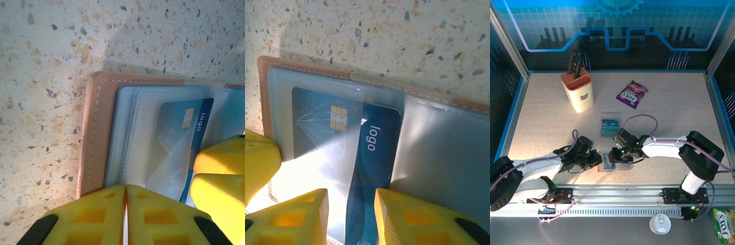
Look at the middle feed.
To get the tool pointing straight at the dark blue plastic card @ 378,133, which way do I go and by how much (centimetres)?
1.1 centimetres to the right, 3.2 centimetres up
